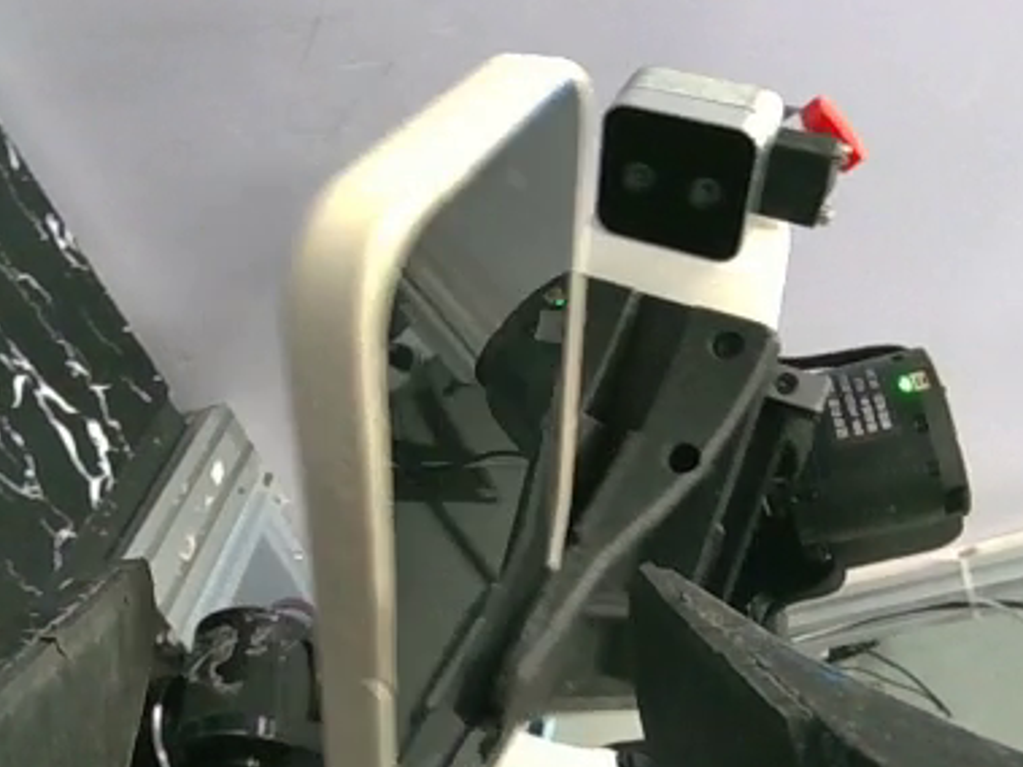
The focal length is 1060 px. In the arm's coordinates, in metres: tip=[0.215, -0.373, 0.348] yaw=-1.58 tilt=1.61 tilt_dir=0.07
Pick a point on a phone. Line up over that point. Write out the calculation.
Phone: pixel (422, 506)
Going straight down, the gripper lands at: (388, 588)
Offset right in the image ≈ -0.004 m
Offset up in the image ≈ 0.010 m
Image right, in the arm's axes = (cos(yaw), sin(yaw)) = (cos(-1.58), sin(-1.58)) = (-0.009, -1.000)
Image up, in the arm's axes = (-sin(yaw), cos(yaw)) = (1.000, -0.009)
Move = offset right * image right + offset up * image up = -0.004 * (-0.009, -1.000) + 0.010 * (1.000, -0.009) = (0.010, 0.004) m
Goal = tip + move = (0.215, -0.373) + (0.010, 0.004) = (0.225, -0.369) m
Distance to move = sqrt(0.010^2 + 0.004^2) = 0.011 m
Lined up to begin with (within 0.02 m)? 0.011 < 0.02, so yes
